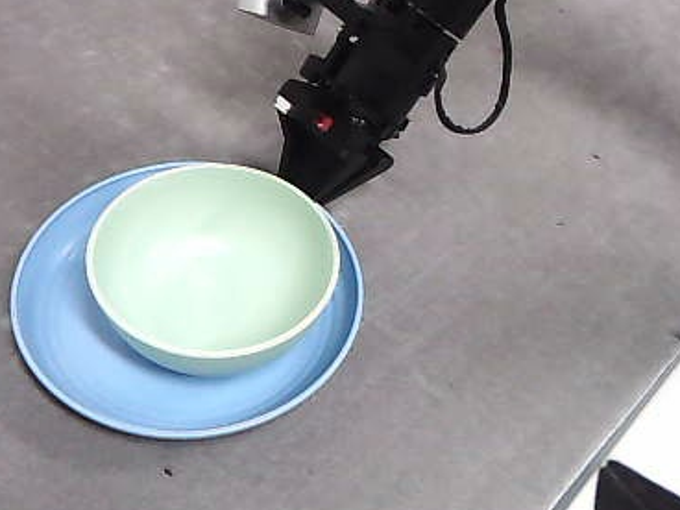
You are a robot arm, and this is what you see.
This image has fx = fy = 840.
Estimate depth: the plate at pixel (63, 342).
About 464 millimetres.
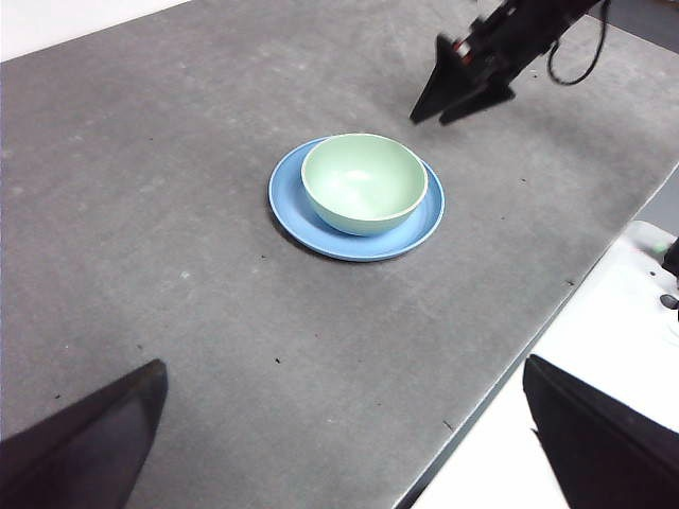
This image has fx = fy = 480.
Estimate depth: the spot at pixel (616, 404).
About 95 millimetres.
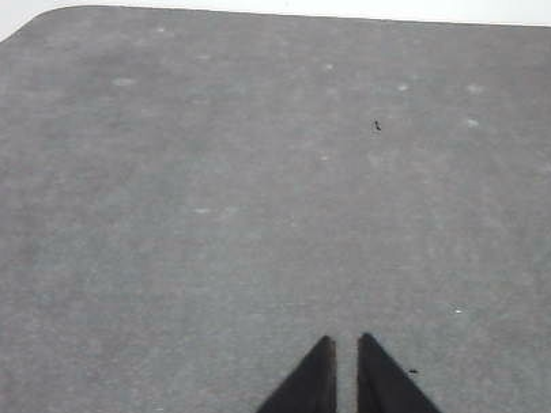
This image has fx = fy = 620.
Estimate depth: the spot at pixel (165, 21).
About 691 millimetres.
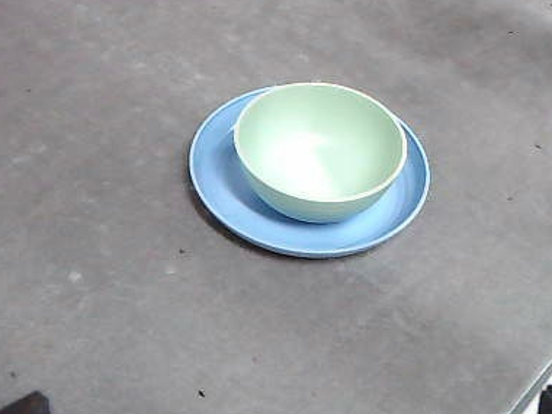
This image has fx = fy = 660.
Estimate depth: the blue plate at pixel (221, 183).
About 549 millimetres.
